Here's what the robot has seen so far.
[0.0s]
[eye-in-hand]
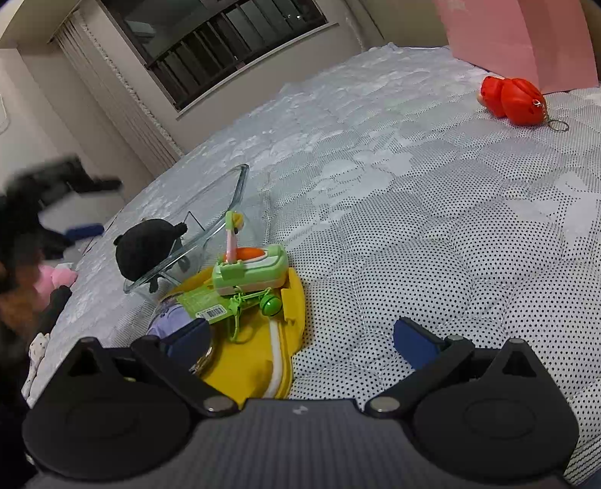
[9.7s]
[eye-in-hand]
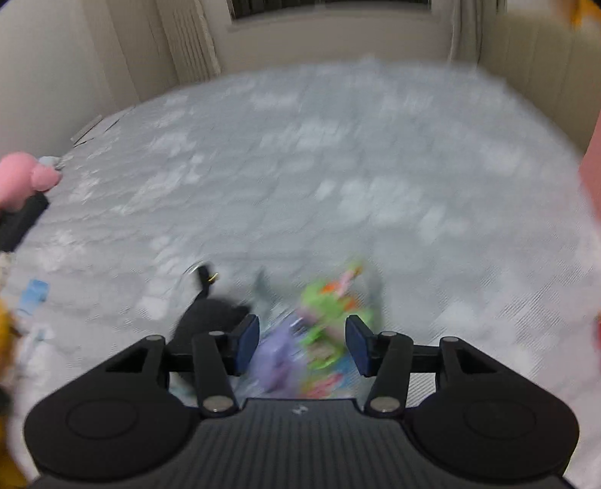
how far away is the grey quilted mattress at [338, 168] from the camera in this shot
About 42.8 cm

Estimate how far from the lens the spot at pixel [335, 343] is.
About 21.0 cm

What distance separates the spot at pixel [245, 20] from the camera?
About 147.7 cm

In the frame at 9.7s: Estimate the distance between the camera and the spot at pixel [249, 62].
About 169.1 cm

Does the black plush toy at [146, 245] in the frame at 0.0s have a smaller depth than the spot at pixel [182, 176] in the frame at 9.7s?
Yep

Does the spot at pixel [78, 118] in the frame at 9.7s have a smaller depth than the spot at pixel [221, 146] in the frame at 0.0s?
Nope

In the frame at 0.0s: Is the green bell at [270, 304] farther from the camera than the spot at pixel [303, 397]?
Yep

